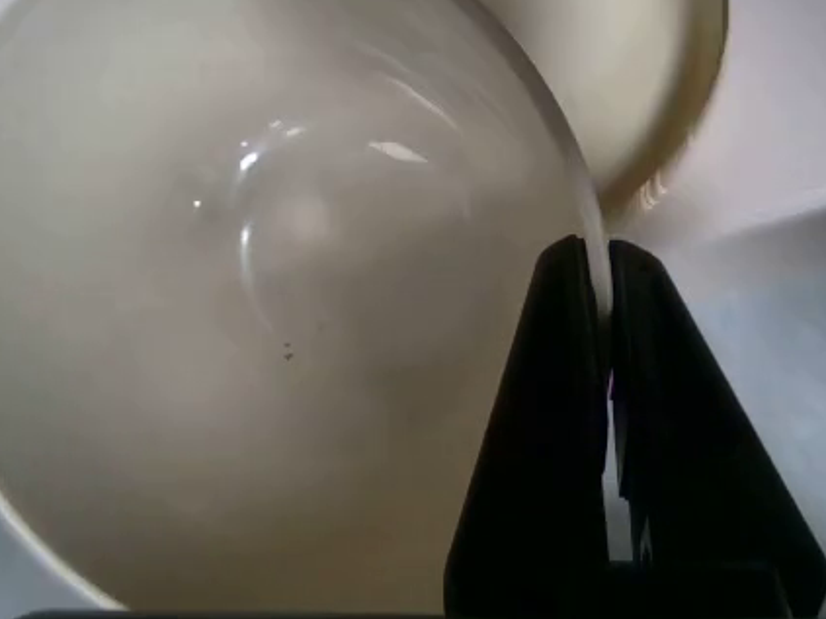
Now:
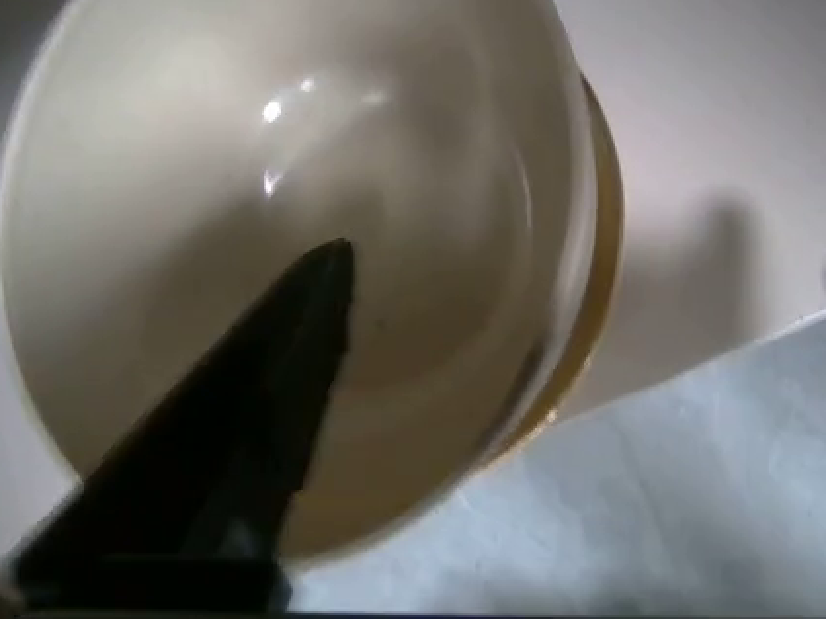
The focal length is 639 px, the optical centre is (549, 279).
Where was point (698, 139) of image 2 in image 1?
[823, 2]
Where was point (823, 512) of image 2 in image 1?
[825, 447]
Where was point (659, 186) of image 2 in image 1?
[780, 41]
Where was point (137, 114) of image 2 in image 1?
out of view
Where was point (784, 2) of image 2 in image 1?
out of view
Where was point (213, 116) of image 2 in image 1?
out of view
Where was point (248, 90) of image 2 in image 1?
out of view
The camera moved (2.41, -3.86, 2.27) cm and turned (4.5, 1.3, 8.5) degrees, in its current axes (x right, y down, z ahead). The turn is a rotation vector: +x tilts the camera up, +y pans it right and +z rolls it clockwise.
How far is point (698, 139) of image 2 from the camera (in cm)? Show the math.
Same point in image 1: (823, 2)
Lens distortion: small
With the camera's turn undone = (823, 2) rotated by (-4.5, -1.3, -8.5) degrees = (759, 27)
Parallax in y = 27 - 139 = -112 px
Pixels from centre = 27 - 279 = -252 px
Depth = (focal length * move down - pixels from centre * move ahead) / parallax = (639 * (-3.86) - (-252) * 2.27) / (-112) = (-2466.54 - (-572.04)) / (-112) = -1894.5 / (-112) = 16.9 cm
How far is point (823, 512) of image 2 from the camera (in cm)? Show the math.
Same point in image 1: (825, 447)
Lens distortion: small
With the camera's turn undone = (825, 447) rotated by (-4.5, -1.3, -8.5) degrees = (839, 457)
Parallax in y = 457 - 512 = -55 px
Pixels from centre = 457 - 279 = 178 px
Depth = (focal length * move down - pixels from centre * move ahead) / parallax = (639 * (-3.86) - 178 * 2.27) / (-55) = (-2466.54 - 404.06) / (-55) = -2870.6 / (-55) = 52.2 cm
